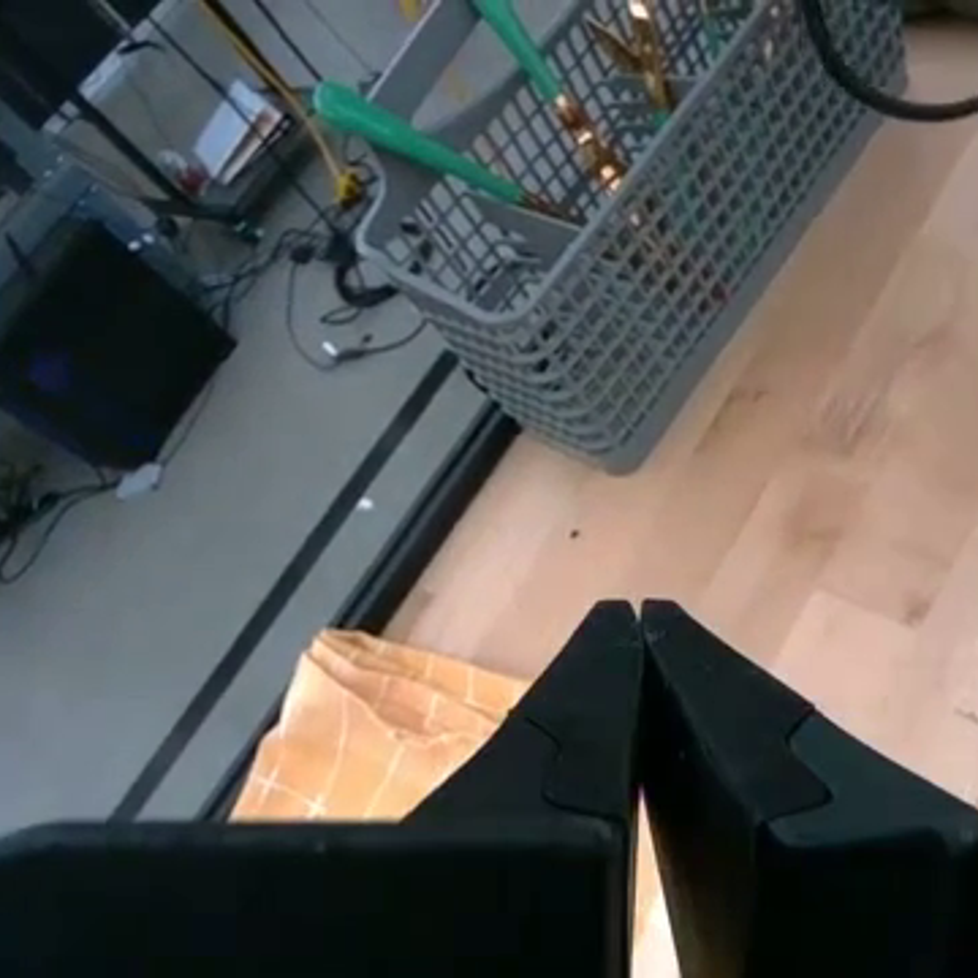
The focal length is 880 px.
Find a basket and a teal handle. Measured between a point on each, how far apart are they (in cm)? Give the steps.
Basket: pixel (585, 313), depth: about 39.8 cm
Teal handle: pixel (351, 112), depth: about 37.9 cm
Gap across the image: about 13.2 cm
Depth gap = 39.8 - 37.9 = 1.9 cm
Distance = sqrt(gap across the image^2 + depth gap^2) = sqrt(13.2^2 + 1.9^2) = 13.3 cm
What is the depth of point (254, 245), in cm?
266.2
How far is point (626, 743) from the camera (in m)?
0.070
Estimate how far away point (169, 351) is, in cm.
227.9
